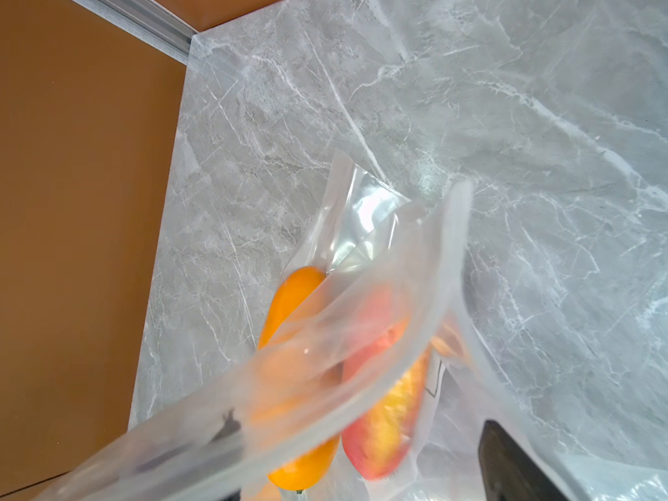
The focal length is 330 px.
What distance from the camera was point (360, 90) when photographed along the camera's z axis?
0.313 m

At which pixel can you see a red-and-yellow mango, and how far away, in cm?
[385, 423], 21.5 cm

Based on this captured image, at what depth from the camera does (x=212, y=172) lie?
1.476 ft

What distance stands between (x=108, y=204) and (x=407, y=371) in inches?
18.88

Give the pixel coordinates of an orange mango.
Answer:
(294, 319)

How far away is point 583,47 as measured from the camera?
20.3 cm

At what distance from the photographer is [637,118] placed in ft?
0.601

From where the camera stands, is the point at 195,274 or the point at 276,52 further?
the point at 195,274

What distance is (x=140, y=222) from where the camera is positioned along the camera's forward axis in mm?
534

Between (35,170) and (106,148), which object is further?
(106,148)

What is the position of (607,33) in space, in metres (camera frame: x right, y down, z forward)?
(0.174, -0.129, 0.196)

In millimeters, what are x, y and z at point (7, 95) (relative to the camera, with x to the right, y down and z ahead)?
(-376, -168, 419)

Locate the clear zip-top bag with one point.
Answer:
(437, 268)

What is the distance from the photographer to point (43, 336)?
46.8 cm

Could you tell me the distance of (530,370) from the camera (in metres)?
0.206

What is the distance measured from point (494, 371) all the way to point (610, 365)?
2.58 inches

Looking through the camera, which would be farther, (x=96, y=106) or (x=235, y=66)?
(x=96, y=106)

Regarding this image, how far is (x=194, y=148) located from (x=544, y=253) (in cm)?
45.1

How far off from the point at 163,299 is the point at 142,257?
0.295ft

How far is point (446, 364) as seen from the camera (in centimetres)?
23.8
